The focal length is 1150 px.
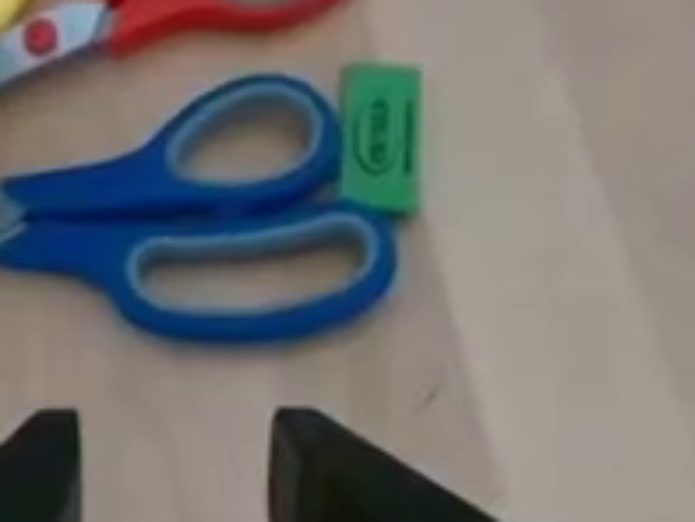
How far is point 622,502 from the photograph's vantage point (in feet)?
0.923

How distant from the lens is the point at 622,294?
305 millimetres

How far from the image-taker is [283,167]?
310mm

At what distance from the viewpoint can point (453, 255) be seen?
12.02 inches

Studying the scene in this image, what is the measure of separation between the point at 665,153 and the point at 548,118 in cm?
3.0

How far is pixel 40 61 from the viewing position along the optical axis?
1.011 ft

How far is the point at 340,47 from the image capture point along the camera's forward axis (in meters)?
0.331

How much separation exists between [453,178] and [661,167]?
0.053m

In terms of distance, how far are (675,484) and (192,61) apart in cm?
16.3

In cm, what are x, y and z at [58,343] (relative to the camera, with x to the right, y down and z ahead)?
(-7.3, 2.1, 28.2)

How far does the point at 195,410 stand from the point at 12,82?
0.111 m

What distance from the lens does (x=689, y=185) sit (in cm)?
32.2

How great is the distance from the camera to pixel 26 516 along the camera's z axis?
76 millimetres

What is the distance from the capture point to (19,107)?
312mm

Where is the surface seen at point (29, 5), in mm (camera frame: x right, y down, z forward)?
(-94, -76, 327)

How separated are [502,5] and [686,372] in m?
0.114

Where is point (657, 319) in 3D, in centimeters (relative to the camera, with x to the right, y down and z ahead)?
(7.2, 1.4, 30.3)
